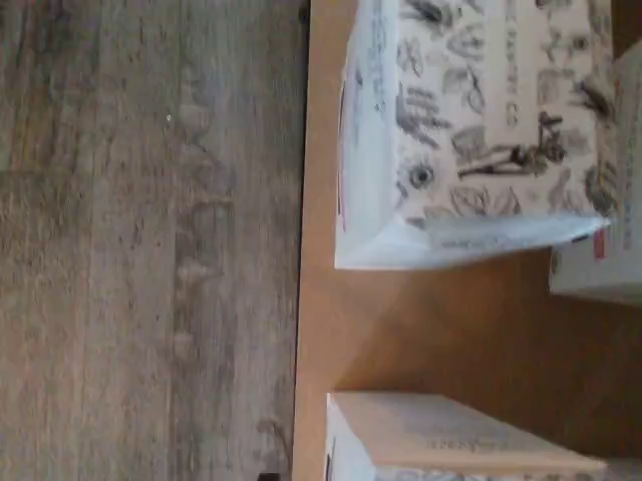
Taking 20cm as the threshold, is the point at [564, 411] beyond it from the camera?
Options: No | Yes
Yes

